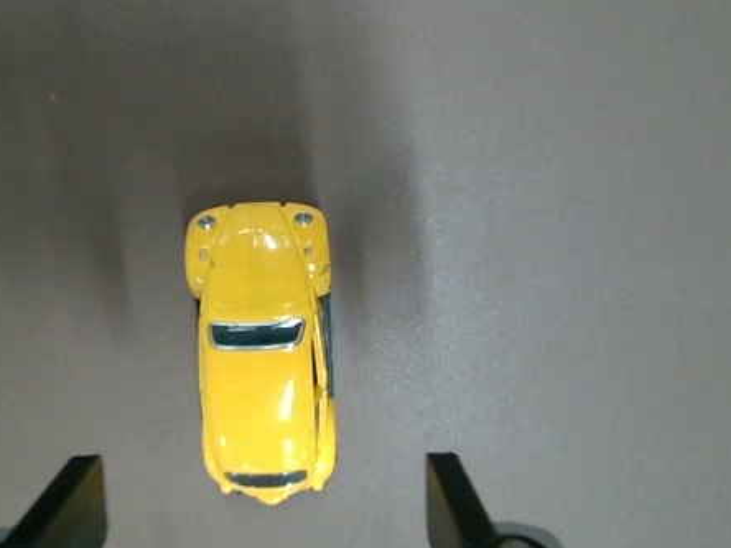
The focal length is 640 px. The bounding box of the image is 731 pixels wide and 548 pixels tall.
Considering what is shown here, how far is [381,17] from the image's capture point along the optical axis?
8.20 inches

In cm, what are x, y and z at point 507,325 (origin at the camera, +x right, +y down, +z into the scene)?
(5.0, 1.8, 23.5)

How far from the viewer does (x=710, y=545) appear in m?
0.260

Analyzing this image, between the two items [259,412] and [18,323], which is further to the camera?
[18,323]

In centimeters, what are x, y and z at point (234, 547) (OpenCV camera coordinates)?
(-5.1, 10.5, 24.7)

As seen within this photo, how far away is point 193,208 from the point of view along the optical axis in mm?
216

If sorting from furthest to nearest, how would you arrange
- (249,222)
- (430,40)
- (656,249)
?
(656,249), (430,40), (249,222)

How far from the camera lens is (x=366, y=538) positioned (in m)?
0.250

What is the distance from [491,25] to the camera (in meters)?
0.212

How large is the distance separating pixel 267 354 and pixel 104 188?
8.7cm

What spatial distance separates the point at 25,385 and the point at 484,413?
17.0 centimetres

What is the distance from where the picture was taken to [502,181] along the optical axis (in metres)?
0.223

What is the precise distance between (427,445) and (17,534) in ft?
0.511

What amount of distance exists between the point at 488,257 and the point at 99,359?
14.5cm

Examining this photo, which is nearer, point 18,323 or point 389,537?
point 18,323

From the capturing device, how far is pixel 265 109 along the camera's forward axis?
0.212m

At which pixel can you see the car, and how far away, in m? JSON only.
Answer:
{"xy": [262, 371], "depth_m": 0.183}

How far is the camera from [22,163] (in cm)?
20.9
